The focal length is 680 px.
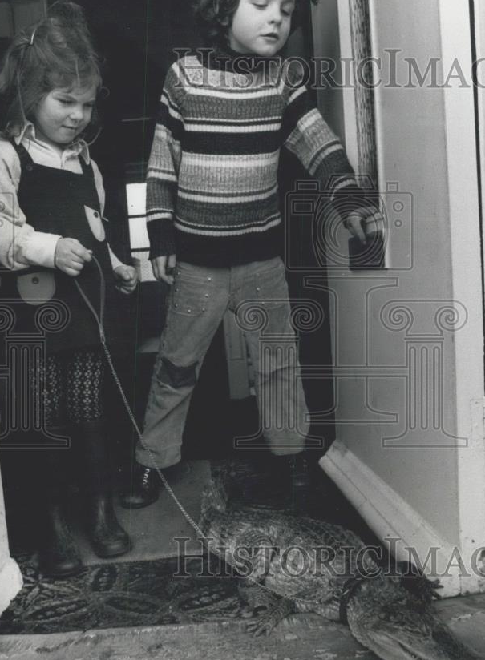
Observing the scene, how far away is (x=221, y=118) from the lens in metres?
1.54

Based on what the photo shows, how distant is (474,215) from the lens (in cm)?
157

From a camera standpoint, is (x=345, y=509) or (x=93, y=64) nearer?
(x=93, y=64)

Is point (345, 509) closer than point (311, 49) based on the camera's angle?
No

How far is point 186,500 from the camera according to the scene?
176 cm

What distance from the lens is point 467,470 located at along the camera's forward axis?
1640 millimetres

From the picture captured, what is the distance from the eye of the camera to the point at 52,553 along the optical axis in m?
1.78

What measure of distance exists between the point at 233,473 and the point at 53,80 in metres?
1.04

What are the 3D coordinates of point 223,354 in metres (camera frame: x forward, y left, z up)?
(1.66, 0.05, -0.06)

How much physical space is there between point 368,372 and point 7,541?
1.03 m

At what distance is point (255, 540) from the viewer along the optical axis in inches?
70.0

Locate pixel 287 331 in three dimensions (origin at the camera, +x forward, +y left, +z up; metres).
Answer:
(1.67, -0.11, 0.00)

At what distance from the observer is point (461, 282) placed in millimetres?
1598

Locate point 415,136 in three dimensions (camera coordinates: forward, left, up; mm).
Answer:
(1643, -418, 468)

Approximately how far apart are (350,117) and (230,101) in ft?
1.02

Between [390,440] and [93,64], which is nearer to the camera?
[93,64]

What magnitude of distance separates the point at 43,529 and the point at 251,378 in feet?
2.27

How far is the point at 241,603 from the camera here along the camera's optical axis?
1.71m

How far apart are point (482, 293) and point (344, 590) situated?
0.78 m

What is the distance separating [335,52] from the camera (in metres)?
1.61

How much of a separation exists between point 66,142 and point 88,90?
5.1 inches
